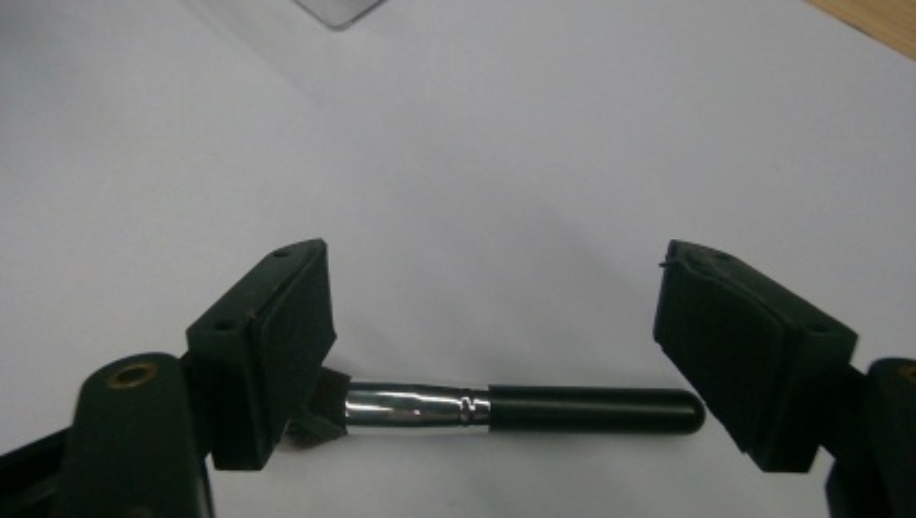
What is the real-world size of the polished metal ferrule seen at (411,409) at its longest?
5.0 centimetres
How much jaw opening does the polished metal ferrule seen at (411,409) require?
1.7 centimetres
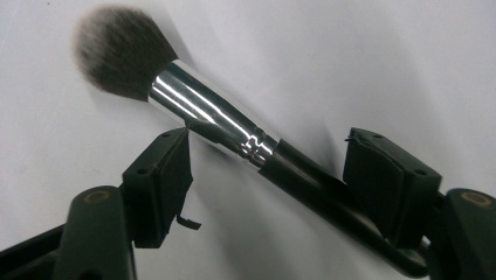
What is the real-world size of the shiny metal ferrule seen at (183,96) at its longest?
5.4 centimetres
